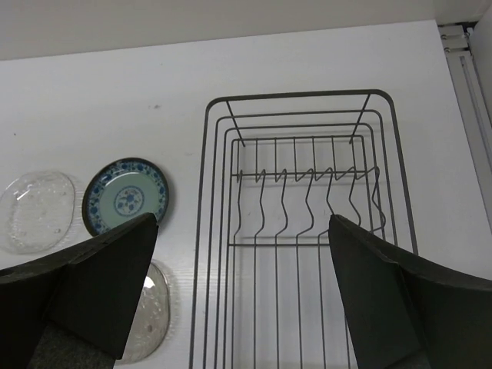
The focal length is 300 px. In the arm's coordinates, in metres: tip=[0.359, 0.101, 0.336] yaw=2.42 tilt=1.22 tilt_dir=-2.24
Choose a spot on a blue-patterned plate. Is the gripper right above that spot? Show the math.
Blue-patterned plate: at (128, 188)
Going straight down, the gripper lands at: (279, 267)
Offset right in the picture ≈ -0.250 m
Offset up in the picture ≈ 0.129 m
Picture right, in the arm's axes = (cos(yaw), sin(yaw)) = (cos(2.42), sin(2.42)) = (-0.751, 0.661)
Picture up, in the arm's axes = (-sin(yaw), cos(yaw)) = (-0.661, -0.751)
Move = offset right * picture right + offset up * picture up = -0.250 * (-0.751, 0.661) + 0.129 * (-0.661, -0.751) = (0.102, -0.262) m
Goal = tip + move = (0.359, 0.101) + (0.102, -0.262) = (0.461, -0.161) m
Distance to move = sqrt(0.102^2 + (-0.262)^2) = 0.281 m
Lined up (within 0.02 m)? 0.281 >= 0.02, so no
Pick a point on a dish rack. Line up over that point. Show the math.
Dish rack: at (290, 161)
Going straight down, the gripper lands at: (279, 267)
Offset right in the picture ≈ 0.022 m
Offset up in the picture ≈ 0.169 m
Picture right, in the arm's axes = (cos(yaw), sin(yaw)) = (cos(2.42), sin(2.42)) = (-0.751, 0.661)
Picture up, in the arm's axes = (-sin(yaw), cos(yaw)) = (-0.661, -0.751)
Move = offset right * picture right + offset up * picture up = 0.022 * (-0.751, 0.661) + 0.169 * (-0.661, -0.751) = (-0.128, -0.112) m
Goal = tip + move = (0.359, 0.101) + (-0.128, -0.112) = (0.231, -0.011) m
Distance to move = sqrt((-0.128)^2 + (-0.112)^2) = 0.170 m
Lined up to begin with (within 0.02 m)? 0.170 >= 0.02, so no
